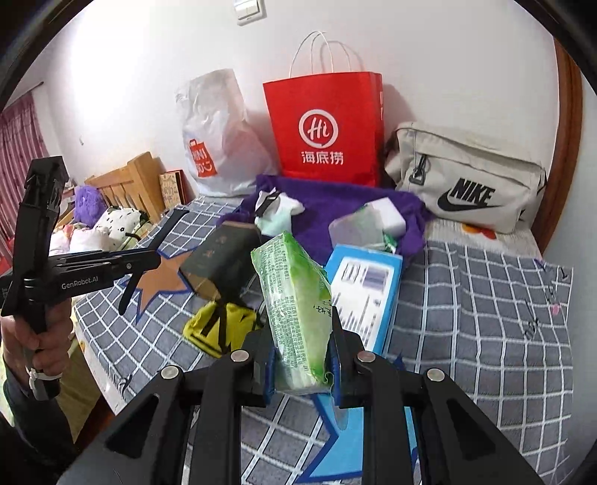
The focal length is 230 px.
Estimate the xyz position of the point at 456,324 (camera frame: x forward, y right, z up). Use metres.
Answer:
(0.229, 0.188, -0.087)

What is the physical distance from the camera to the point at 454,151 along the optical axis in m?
0.33

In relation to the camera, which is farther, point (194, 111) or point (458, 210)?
point (194, 111)

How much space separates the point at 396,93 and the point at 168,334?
0.64 m

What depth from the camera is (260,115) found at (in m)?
0.56

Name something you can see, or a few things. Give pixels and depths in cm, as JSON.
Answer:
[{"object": "green tissue pack", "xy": [298, 310], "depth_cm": 9.7}, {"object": "yellow pouch", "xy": [220, 328], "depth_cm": 27.6}]

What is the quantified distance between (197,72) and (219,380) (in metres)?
0.83

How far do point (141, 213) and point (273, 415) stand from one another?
1296 millimetres

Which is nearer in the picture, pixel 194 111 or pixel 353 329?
pixel 353 329

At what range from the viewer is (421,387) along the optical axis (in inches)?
2.50

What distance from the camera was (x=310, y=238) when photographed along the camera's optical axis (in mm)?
399

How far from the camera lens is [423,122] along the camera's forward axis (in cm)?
41.1

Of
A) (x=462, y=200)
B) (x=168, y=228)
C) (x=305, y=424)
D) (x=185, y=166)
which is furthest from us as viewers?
(x=185, y=166)

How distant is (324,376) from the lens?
0.09 meters

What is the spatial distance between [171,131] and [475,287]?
1.04 metres

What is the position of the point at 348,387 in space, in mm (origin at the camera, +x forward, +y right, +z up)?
(68, 15, -45)

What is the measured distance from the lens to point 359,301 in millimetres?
228

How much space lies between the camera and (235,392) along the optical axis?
2.43 inches
